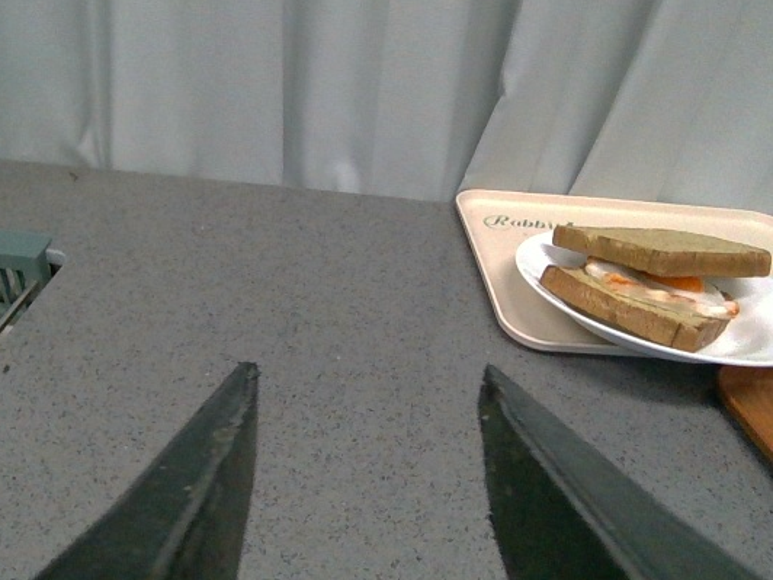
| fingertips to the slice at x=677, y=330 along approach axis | 251 millimetres. |
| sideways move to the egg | Right: 284 millimetres. |
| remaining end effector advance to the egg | 298 millimetres. |
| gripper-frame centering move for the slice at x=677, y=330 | Right: 250 millimetres; down: 169 millimetres. |
